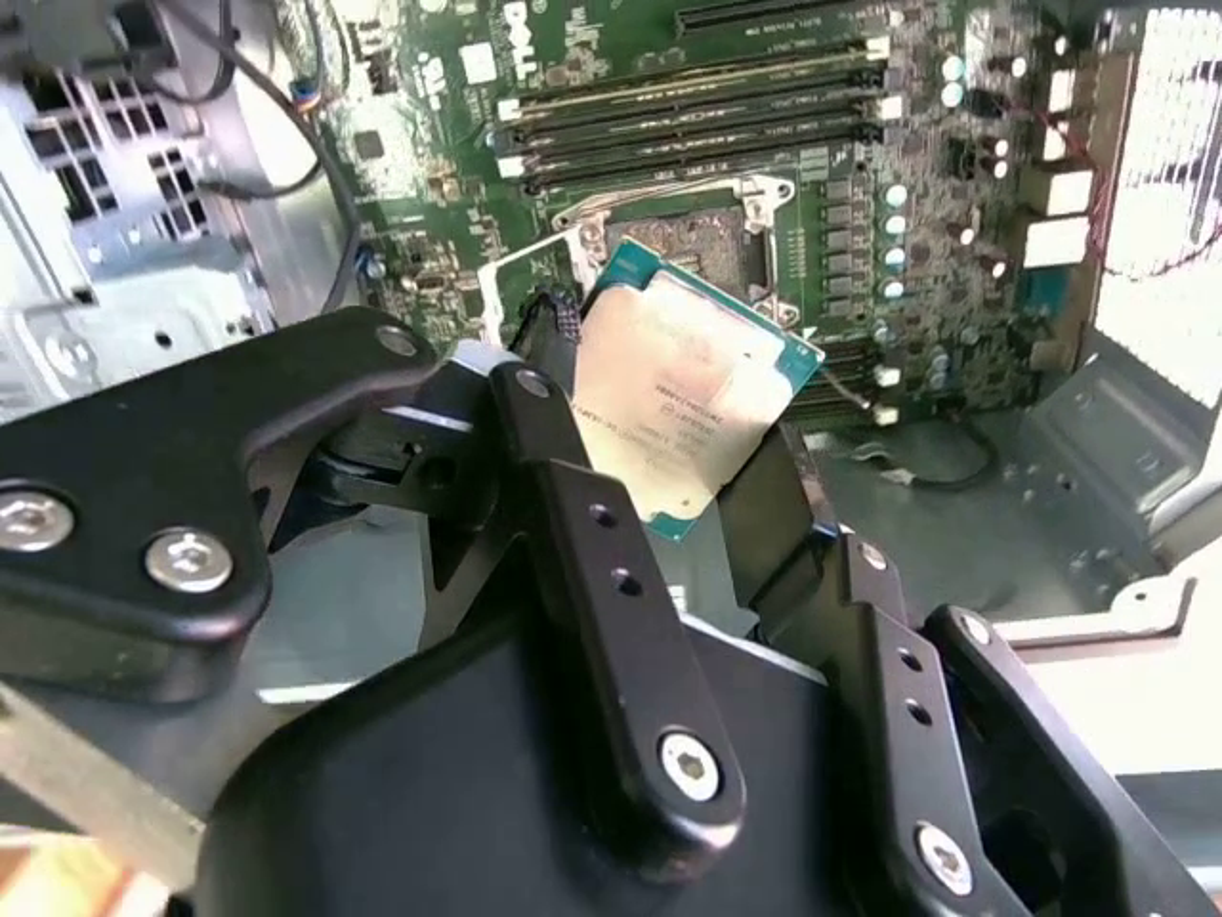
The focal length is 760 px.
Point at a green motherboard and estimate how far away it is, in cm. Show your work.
Location: (799, 151)
Opposite edges: (361, 211), (1012, 211)
Span in pixels = 1012 - 361 = 651 px
Actual span ≈ 27.8 cm
Depth = focal length · actual span / span in pixels = 760 · 27.8 / 651 = 32.5 cm
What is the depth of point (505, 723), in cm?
6.8
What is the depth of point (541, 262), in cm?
33.7
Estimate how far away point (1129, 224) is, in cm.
27.7
